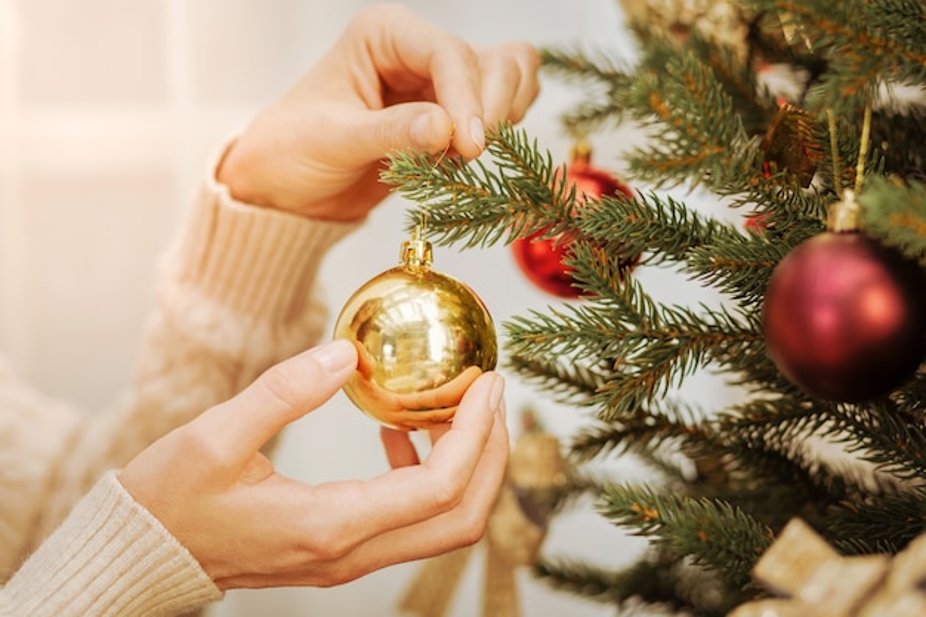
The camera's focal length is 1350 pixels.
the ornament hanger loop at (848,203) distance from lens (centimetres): 41.9
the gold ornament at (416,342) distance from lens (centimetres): 48.3
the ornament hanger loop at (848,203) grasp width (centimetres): 1.0
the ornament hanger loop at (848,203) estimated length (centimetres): 4.0
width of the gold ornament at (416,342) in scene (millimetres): 59
